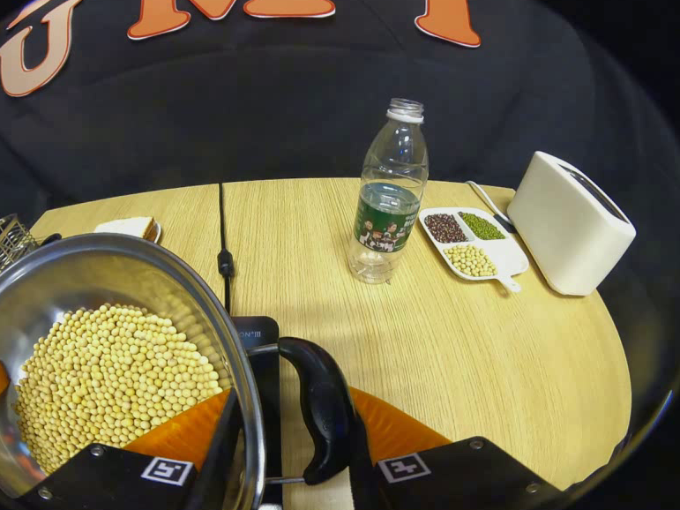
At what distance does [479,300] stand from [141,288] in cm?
36.0

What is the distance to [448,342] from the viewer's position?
284mm

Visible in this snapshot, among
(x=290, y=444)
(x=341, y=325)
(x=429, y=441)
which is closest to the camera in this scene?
(x=429, y=441)

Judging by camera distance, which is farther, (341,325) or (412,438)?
(341,325)

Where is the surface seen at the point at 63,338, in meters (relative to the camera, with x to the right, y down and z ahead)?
(-0.207, 0.067, 0.136)

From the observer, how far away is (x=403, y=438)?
0.262 feet

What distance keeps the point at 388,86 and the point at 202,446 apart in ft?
1.94

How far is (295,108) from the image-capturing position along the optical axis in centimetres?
45.5

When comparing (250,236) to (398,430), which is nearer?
(398,430)

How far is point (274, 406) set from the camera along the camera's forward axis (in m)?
0.20

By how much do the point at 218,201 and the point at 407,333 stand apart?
363 mm

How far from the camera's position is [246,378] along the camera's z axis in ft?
0.33

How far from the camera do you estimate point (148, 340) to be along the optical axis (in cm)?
15.7

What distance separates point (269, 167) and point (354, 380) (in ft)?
1.52

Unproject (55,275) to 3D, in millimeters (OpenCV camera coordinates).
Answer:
(-205, 9, 136)

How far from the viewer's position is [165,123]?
40.0 cm

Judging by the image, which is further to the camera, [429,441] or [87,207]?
[87,207]

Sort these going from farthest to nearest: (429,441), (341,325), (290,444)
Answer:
(341,325), (290,444), (429,441)

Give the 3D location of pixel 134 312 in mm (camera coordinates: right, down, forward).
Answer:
(-148, 45, 169)

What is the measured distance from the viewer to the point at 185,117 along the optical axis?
409 millimetres

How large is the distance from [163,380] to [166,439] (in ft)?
0.30

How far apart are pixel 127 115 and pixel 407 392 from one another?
61.2cm

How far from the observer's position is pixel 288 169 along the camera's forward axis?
55.1cm
